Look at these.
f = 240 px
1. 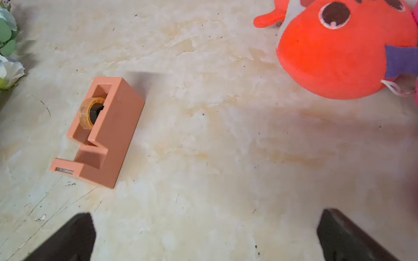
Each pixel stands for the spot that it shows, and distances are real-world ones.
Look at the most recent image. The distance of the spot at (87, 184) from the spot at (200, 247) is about 0.163 m.
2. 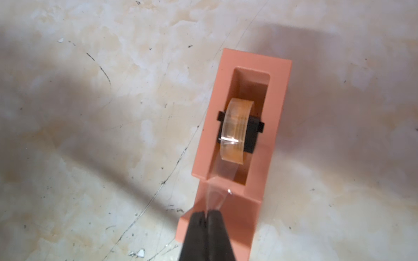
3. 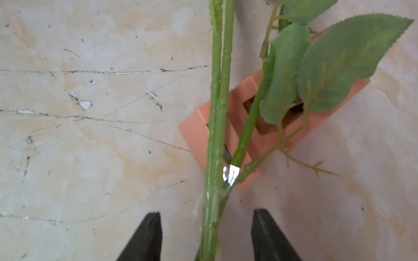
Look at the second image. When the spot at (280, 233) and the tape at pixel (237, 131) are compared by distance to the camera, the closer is the tape at pixel (237, 131).
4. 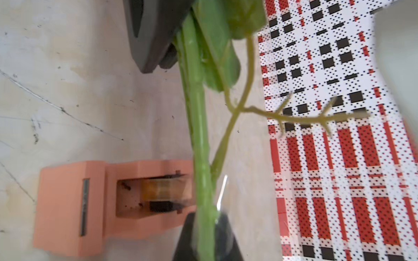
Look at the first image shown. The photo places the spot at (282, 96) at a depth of 0.279 m.
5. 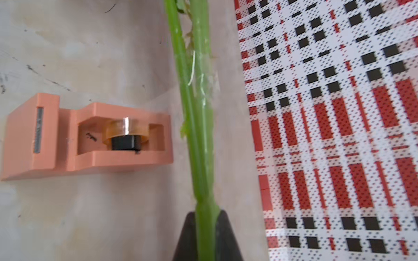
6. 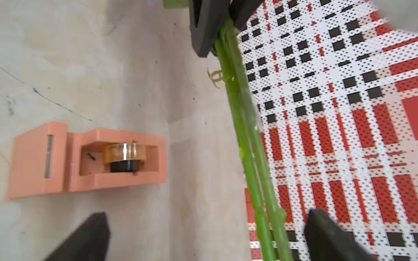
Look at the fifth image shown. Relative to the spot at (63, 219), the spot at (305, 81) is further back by 0.305 m.
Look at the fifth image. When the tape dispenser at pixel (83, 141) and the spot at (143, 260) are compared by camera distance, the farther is the spot at (143, 260).
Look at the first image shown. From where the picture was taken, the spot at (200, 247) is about 0.243 m away.
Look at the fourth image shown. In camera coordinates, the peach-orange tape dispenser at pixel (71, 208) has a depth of 0.133 m.
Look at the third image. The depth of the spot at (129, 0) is 0.174 m.
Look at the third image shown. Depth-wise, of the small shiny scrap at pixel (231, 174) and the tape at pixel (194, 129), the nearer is the small shiny scrap.
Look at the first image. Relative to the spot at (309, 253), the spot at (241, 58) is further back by 0.100 m.
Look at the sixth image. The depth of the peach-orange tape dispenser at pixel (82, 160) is 0.208 m.
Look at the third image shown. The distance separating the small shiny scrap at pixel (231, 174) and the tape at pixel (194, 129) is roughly 0.041 m.
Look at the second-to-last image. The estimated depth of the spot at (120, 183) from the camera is 0.244 m.
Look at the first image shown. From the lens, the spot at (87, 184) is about 0.305 m away.
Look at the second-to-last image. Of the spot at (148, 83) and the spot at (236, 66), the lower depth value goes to the spot at (148, 83).
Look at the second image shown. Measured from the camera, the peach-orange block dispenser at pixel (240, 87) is 0.157 m away.
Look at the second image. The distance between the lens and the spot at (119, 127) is 0.230 m.
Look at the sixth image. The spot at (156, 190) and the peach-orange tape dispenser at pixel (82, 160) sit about 0.120 m from each other.
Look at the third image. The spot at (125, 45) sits 0.169 m from the camera.
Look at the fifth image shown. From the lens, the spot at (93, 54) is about 0.240 m away.
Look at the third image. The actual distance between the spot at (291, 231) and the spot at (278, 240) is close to 0.118 m.
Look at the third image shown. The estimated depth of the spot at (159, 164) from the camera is 0.167 m.
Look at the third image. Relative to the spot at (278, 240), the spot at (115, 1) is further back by 0.086 m.
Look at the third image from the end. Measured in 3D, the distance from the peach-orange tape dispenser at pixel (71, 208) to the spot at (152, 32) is 0.101 m.
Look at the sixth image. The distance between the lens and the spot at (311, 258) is 0.094 m.
